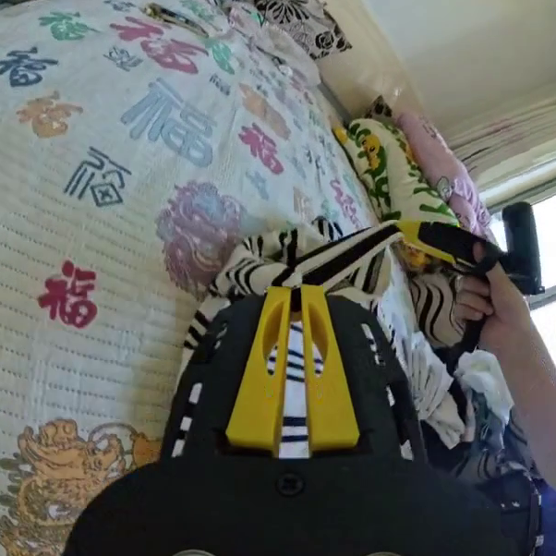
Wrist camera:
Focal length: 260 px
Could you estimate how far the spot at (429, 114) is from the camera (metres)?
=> Close to 1.779 m.
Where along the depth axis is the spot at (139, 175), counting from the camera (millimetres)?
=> I'd estimate 284 mm.
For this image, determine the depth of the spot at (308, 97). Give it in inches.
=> About 47.3 in from the camera.
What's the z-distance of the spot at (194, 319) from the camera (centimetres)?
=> The spot at (194, 319) sits about 27.9 cm away.
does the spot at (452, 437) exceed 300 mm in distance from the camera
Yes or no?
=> yes
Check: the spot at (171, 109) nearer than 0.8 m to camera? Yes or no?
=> yes
